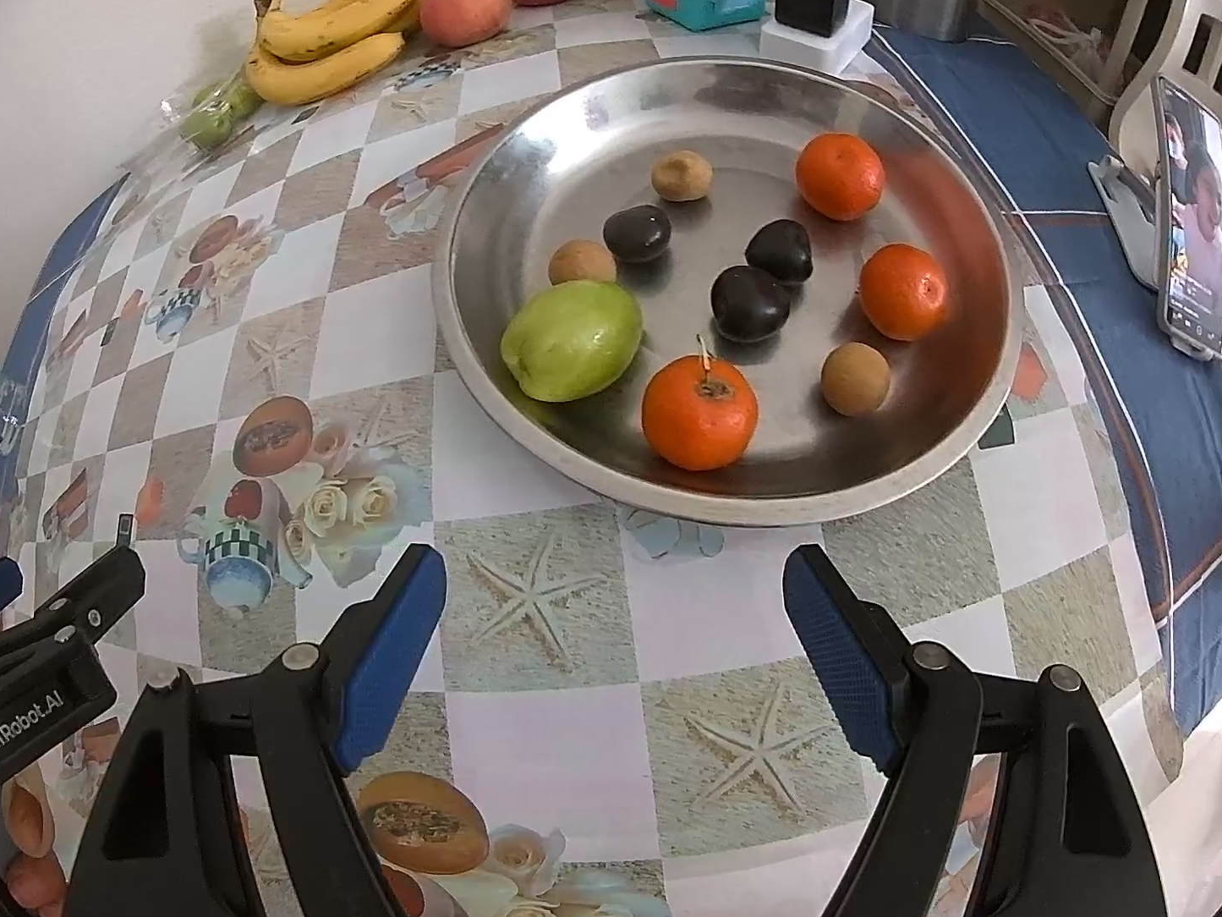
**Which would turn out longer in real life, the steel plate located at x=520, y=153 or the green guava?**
the steel plate

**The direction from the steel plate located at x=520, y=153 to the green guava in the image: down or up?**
down

